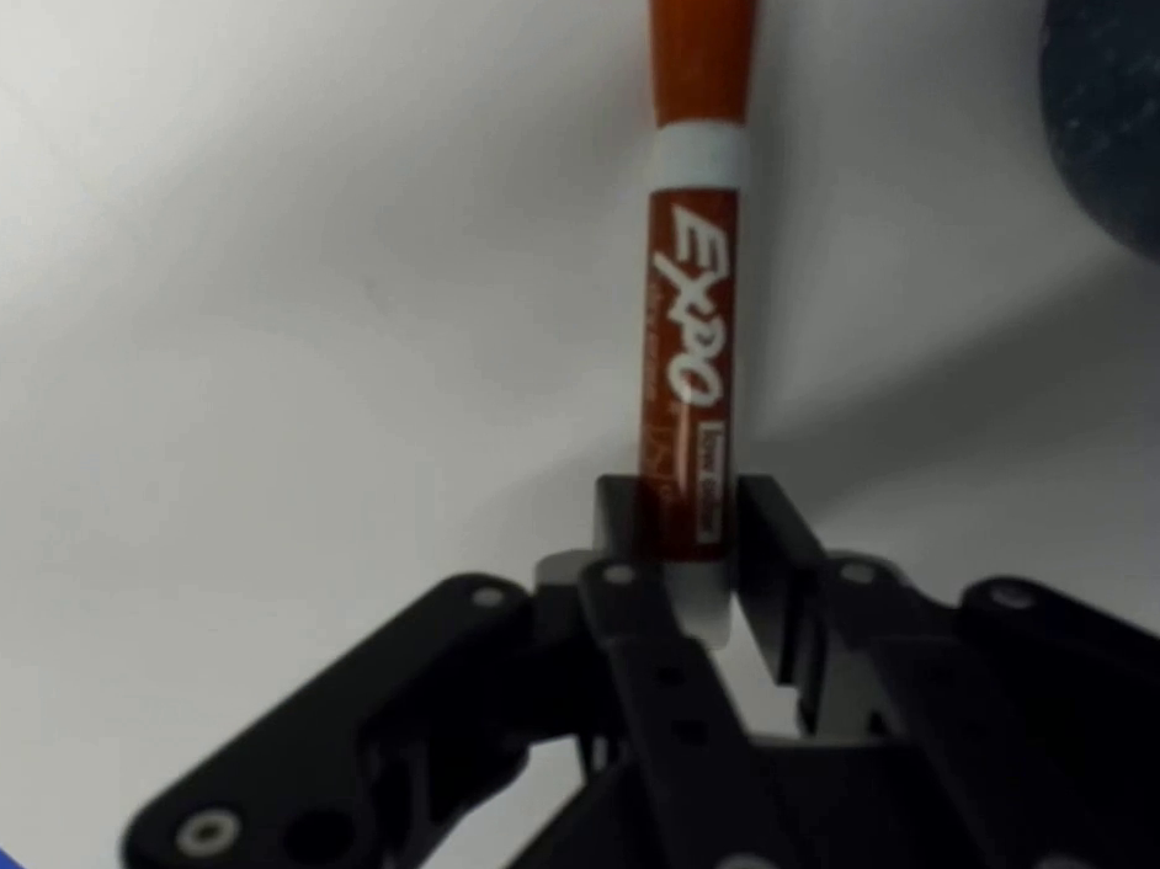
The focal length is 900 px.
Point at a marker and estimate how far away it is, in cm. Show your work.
Position in the image: (696, 214)
Edges: (645, 298), (734, 300)
Apparent size = sqrt((734 - 645)**2 + (300 - 298)**2) = 89 px
Physical size ~ 1.5 cm
Depth = focal length * physical size / apparent size = 900 * 1.5 / 89 = 15.2 cm
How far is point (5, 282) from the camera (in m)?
0.176
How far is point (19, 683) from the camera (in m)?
0.211
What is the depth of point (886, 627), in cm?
11.4
